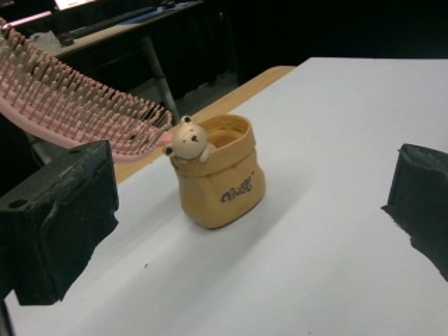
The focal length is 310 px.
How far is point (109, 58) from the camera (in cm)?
162.7
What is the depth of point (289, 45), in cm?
144.5
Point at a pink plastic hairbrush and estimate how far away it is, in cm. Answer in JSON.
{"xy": [69, 114], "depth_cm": 18.6}
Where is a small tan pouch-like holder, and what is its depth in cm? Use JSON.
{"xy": [221, 184], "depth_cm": 25.5}
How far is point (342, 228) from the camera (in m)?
0.248
